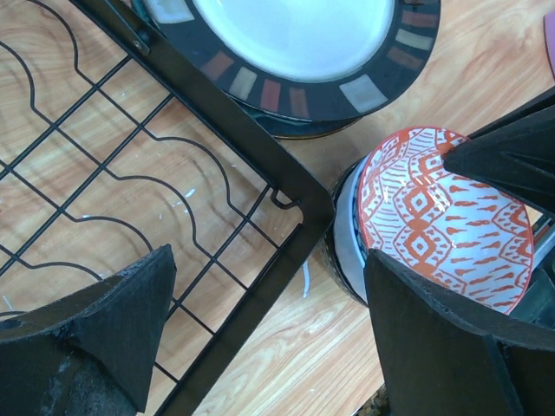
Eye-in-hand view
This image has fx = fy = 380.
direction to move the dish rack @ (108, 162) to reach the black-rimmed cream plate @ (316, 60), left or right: right
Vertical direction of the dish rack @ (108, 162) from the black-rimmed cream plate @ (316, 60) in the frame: down
